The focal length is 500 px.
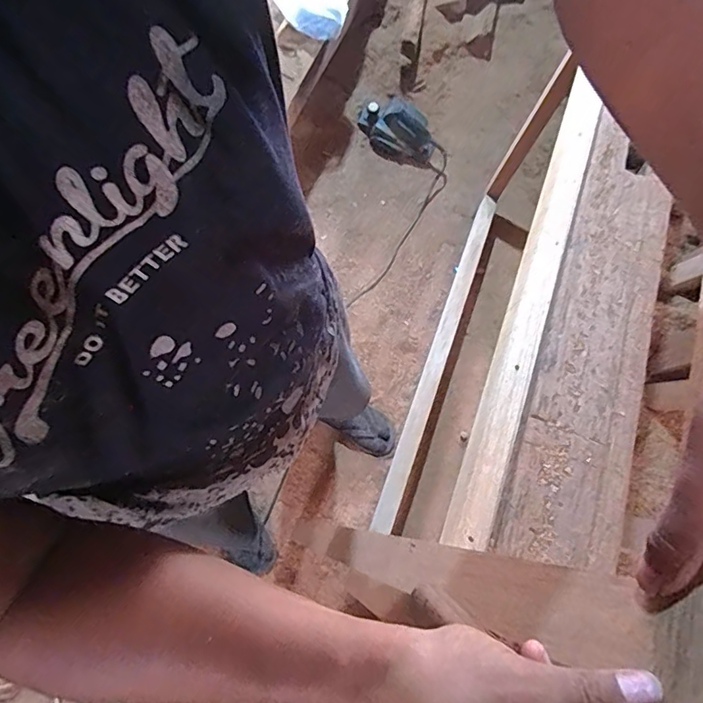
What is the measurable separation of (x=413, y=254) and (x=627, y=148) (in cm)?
85.5

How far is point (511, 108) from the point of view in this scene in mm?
1740

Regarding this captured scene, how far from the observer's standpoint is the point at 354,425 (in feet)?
4.428

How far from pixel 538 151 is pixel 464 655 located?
1658 millimetres

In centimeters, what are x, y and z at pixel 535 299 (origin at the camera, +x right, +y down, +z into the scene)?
(25.5, -7.2, 69.5)

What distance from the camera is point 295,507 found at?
4.230 feet

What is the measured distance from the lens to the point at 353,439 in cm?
135.6

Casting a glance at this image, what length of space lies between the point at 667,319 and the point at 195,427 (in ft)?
3.806

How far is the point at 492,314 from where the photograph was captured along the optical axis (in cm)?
154.0

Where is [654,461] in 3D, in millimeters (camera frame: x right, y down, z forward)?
(646, 234, 1070)

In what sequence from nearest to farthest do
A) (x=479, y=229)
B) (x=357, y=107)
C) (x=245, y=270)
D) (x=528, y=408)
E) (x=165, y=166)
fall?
(x=165, y=166) < (x=245, y=270) < (x=528, y=408) < (x=479, y=229) < (x=357, y=107)

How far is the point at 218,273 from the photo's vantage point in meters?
0.274

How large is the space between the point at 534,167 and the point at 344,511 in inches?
47.50

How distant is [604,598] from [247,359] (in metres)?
0.256

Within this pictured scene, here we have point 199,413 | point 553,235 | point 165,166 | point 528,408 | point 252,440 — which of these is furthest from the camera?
point 553,235

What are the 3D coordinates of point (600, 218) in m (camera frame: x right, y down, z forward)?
(0.356, -0.189, 0.717)

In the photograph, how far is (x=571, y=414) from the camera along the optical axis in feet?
1.971

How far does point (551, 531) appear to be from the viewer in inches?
21.45

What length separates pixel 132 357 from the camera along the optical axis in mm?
277

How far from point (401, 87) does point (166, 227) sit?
173.3cm

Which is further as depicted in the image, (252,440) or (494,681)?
(252,440)

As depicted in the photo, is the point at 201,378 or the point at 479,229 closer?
the point at 201,378

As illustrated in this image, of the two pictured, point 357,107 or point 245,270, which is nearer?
point 245,270
